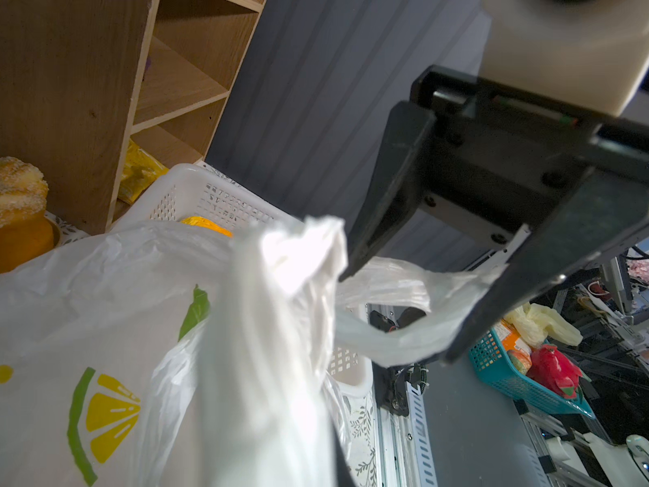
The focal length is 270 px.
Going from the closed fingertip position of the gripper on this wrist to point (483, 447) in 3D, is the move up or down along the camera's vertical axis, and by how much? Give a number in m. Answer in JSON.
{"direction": "down", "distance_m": 0.340}

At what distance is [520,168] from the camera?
11.8 centimetres

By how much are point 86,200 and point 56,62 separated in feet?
0.489

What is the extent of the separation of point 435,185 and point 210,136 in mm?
572

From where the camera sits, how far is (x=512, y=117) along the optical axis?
0.382 feet

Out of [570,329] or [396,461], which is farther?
[570,329]

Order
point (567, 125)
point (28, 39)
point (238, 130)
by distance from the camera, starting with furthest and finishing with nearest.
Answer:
point (238, 130) > point (28, 39) > point (567, 125)

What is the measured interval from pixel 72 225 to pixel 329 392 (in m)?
0.421

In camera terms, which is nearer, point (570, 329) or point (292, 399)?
point (292, 399)

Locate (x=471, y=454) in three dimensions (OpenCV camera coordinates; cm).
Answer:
(28.4, 38.3, 55.0)

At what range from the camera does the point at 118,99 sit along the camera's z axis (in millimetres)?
269

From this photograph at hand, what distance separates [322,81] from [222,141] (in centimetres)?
27.5

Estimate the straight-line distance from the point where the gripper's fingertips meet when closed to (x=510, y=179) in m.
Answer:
0.122

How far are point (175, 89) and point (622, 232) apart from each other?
0.514 metres

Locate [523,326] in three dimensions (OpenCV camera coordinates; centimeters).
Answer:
(52.4, 20.6, 76.1)

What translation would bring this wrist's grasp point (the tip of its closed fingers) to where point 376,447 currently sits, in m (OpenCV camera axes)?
(0.086, 0.247, 0.338)

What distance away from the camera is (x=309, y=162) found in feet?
2.224

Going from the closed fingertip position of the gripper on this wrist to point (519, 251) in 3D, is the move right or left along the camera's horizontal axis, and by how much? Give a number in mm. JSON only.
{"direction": "right", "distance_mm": 76}

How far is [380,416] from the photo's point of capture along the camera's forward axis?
47.4 centimetres

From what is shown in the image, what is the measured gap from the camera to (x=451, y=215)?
0.161 metres

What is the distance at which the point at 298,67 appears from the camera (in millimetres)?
567

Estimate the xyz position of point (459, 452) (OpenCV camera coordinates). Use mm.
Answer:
(255, 371, 536)

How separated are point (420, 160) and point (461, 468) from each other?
0.598 m

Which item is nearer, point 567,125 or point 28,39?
point 567,125

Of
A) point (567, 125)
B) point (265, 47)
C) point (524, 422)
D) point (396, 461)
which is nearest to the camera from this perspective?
point (567, 125)

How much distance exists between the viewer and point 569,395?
68.5 cm

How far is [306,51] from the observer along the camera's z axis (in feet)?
1.807
